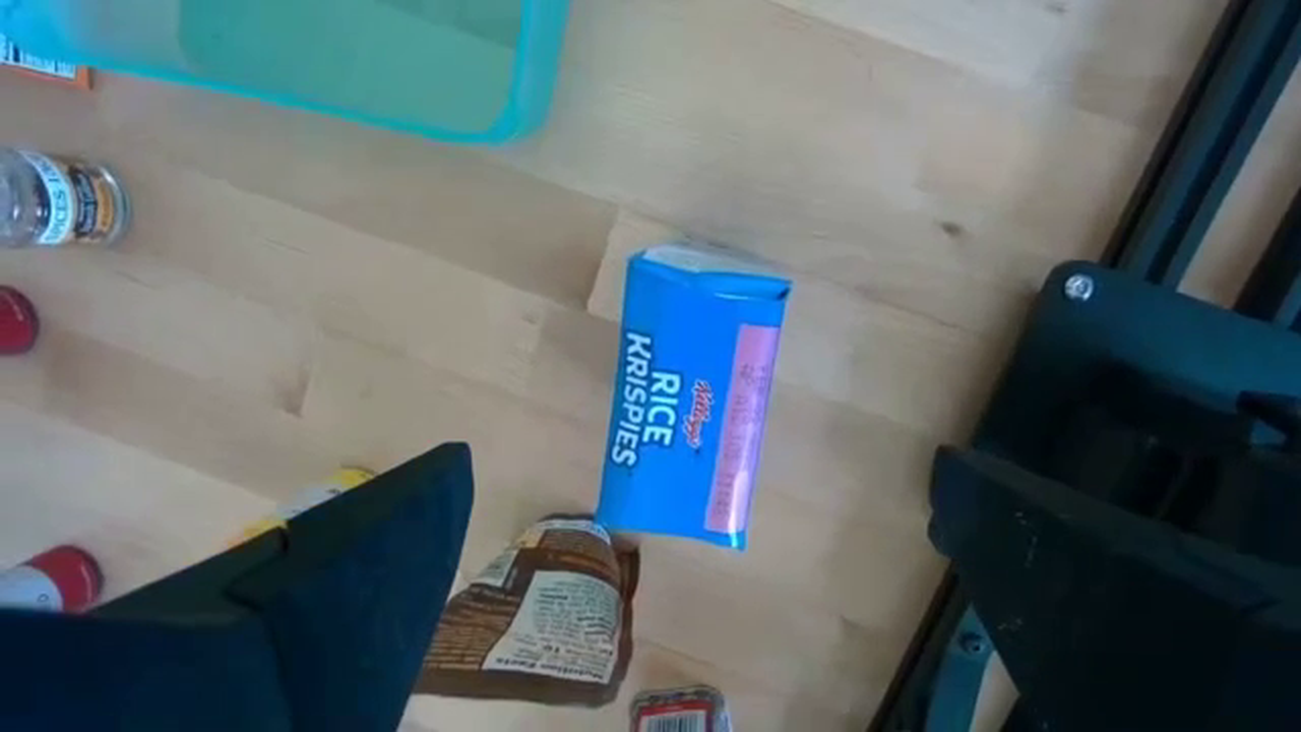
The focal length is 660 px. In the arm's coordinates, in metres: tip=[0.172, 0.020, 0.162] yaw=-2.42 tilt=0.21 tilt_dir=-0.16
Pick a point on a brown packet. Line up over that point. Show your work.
Brown packet: pixel (539, 608)
Going straight down, the gripper lands at: (719, 396)
Error right in the image ≈ -0.065 m
Error up in the image ≈ -0.099 m
Image right, in the arm's axes = (cos(yaw), sin(yaw)) = (cos(-2.42), sin(-2.42)) = (-0.751, -0.661)
Image up, in the arm's axes = (-sin(yaw), cos(yaw)) = (0.661, -0.751)
Move = error right * image right + error up * image up = -0.065 * (-0.751, -0.661) + (-0.099) * (0.661, -0.751) = (-0.017, 0.117) m
Target = tip + move = (0.172, 0.020) + (-0.017, 0.117) = (0.155, 0.137) m
Length of the move = sqrt((-0.017)^2 + 0.117^2) = 0.118 m
Already lined up (within 0.02 m)? 0.118 >= 0.02, so no
